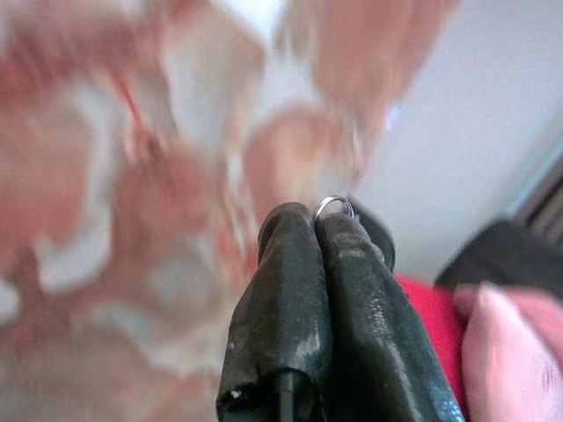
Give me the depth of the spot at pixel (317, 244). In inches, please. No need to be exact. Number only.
3

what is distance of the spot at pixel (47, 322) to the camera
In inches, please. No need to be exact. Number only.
5

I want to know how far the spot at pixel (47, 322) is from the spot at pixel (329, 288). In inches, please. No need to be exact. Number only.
5

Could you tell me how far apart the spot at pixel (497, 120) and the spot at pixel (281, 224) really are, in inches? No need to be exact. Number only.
36

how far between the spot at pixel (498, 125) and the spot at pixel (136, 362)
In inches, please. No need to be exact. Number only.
35

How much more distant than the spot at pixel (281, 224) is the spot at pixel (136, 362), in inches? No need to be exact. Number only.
4

